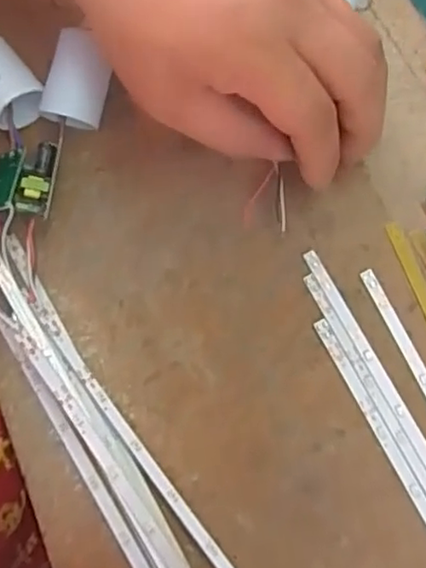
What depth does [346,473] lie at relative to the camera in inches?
10.61

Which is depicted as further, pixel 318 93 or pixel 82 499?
pixel 82 499

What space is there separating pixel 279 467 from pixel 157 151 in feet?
0.50

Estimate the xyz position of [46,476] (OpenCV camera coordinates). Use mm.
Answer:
(-69, 78, 289)

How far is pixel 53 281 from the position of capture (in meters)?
0.30

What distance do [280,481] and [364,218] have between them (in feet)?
0.39

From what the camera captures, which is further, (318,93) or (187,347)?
(187,347)

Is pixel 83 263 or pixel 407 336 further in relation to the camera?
pixel 83 263

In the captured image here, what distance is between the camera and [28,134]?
0.31 meters

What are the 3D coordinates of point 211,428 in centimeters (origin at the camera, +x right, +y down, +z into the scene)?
(0.1, 6.0, 28.2)

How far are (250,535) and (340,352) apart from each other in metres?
0.08

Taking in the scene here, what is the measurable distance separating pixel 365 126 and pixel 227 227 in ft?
0.27

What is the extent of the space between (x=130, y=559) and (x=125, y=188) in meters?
0.16

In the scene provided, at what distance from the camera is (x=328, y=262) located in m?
0.28

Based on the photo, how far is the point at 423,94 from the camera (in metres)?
0.28

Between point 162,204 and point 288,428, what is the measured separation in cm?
11.6

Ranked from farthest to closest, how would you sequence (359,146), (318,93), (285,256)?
(285,256), (359,146), (318,93)

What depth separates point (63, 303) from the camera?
297 millimetres

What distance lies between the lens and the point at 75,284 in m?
0.30

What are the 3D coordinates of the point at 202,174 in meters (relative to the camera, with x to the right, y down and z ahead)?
(-0.005, -0.054, 0.289)

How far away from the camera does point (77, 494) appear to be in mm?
285

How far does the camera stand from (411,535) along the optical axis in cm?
25.7

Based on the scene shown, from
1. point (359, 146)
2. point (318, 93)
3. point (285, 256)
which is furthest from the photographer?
point (285, 256)
